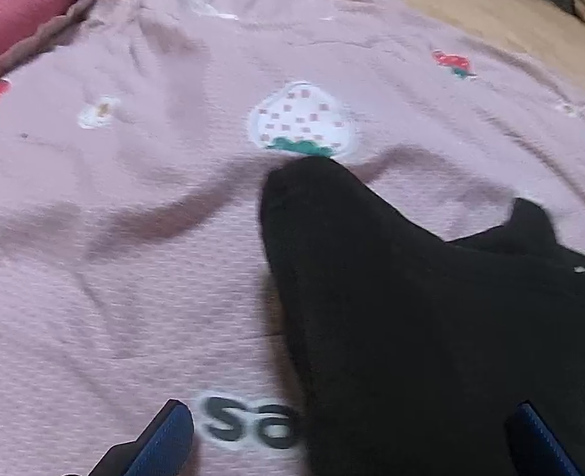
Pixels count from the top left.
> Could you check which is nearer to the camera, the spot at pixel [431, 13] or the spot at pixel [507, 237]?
spot at pixel [507, 237]
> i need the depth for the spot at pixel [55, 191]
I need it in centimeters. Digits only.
18.8
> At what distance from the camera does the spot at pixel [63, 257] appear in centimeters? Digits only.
14.5
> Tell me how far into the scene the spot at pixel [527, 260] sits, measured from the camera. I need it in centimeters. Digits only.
16.4
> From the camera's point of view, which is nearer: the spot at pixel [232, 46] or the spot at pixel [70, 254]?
spot at pixel [70, 254]
